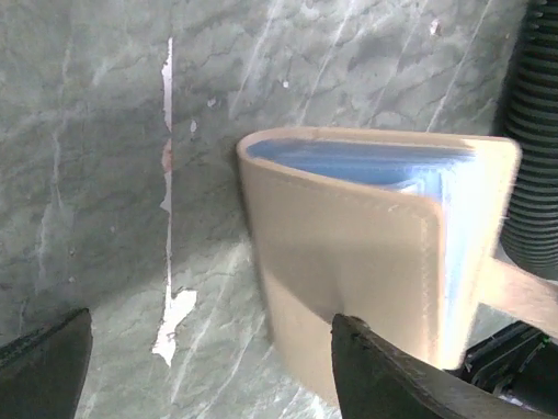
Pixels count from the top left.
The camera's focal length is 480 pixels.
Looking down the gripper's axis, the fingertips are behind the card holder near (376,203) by 0.9 cm.
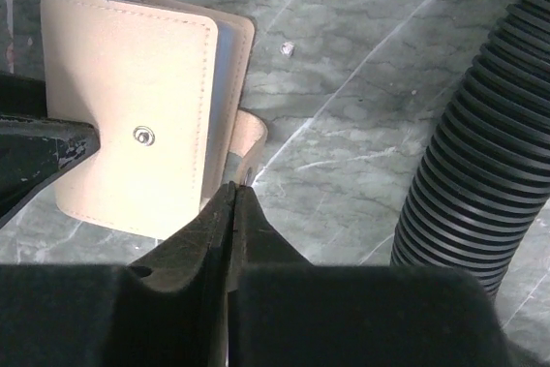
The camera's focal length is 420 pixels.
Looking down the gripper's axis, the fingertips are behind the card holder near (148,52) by 3.6 cm.
